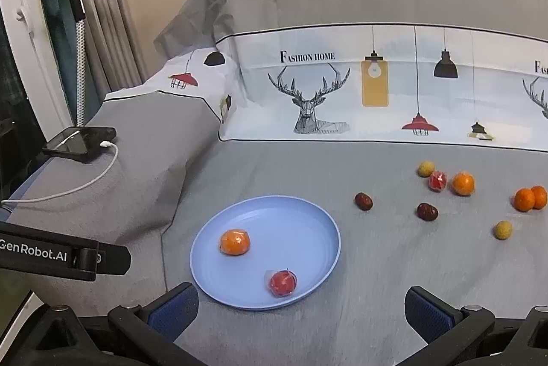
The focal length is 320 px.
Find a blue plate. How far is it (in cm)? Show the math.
Location: (291, 233)
Opposite edges: (190, 268), (340, 238)
Size in the image = sqrt((340 - 190)^2 + (268 - 238)^2) = 153 px
Physical size ≈ 19.7 cm
Depth = focal length * physical size / size in the image = 320 * 19.7 / 153 = 41.2 cm
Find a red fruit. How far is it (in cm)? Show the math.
Location: (282, 283)
Opposite edges: (268, 283), (296, 283)
Size in the image = 296 - 268 = 28 px
Physical size ≈ 3.3 cm
Depth = focal length * physical size / size in the image = 320 * 3.3 / 28 = 37.7 cm
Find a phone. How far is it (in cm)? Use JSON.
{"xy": [78, 142], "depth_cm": 40.3}
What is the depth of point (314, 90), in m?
0.709
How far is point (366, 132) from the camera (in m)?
0.645
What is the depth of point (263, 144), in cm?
65.8
